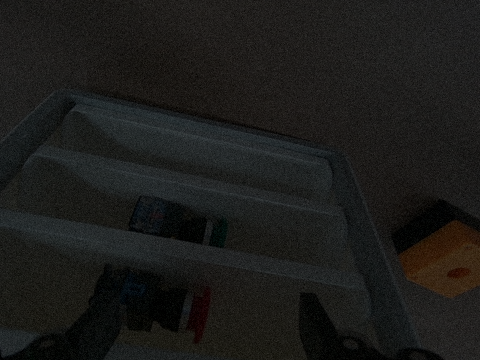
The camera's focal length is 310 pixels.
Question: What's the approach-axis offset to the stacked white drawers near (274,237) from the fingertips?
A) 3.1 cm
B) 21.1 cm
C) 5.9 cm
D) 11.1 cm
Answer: D

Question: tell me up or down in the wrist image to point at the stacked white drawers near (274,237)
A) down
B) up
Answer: B

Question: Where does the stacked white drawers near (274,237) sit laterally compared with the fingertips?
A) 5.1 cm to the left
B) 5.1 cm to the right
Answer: B

